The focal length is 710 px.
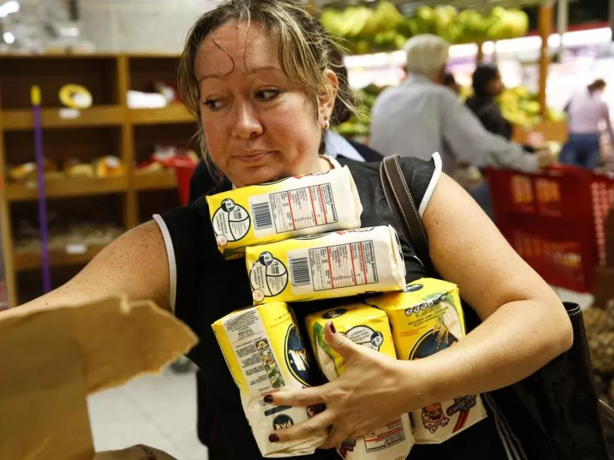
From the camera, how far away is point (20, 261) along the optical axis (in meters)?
5.03

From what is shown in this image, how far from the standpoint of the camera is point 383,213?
4.04 feet

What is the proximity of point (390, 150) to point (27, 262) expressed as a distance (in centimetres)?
282

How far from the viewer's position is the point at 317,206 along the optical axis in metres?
1.10

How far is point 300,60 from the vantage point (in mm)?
1185

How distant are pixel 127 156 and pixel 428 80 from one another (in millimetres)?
2493

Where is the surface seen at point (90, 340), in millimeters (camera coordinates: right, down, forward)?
(-168, 85, 550)

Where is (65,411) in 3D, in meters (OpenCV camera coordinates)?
(-0.20, 0.15, 0.59)

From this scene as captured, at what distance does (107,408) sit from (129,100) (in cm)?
269

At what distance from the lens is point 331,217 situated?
1.10 meters

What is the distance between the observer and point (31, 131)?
17.9 ft

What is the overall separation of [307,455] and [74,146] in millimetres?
4986

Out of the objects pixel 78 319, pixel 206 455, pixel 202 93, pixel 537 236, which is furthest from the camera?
pixel 537 236

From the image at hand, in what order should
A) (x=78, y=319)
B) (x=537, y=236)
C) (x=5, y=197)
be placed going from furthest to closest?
(x=5, y=197)
(x=537, y=236)
(x=78, y=319)

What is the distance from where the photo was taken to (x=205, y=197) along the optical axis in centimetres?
123

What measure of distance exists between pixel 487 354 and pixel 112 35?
5719 millimetres

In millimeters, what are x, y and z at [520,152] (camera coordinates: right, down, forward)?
(1150, -419, 3841)

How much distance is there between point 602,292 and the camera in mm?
3264

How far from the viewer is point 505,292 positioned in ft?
3.66

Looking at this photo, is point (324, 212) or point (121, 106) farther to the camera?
point (121, 106)

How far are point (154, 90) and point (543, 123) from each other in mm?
3094
